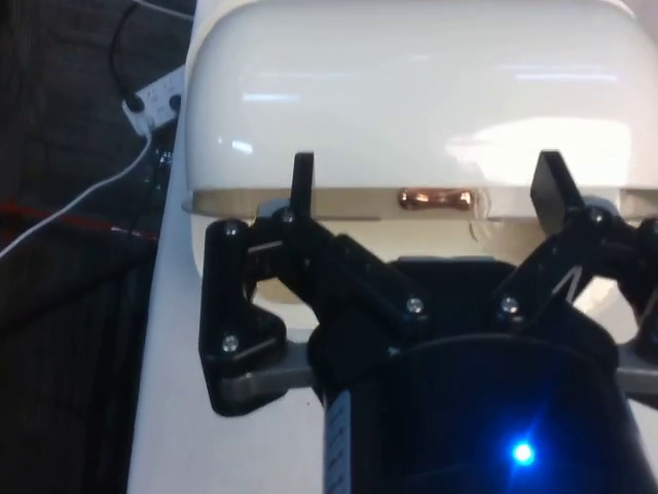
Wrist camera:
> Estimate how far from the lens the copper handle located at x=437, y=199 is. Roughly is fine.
36 cm
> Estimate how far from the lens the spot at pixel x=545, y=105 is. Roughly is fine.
35 cm
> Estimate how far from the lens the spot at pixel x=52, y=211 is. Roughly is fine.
147 cm
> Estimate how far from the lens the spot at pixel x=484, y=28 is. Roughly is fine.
36 cm
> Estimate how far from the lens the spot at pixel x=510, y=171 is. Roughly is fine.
35 cm
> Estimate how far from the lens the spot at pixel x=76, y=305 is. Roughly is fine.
151 cm
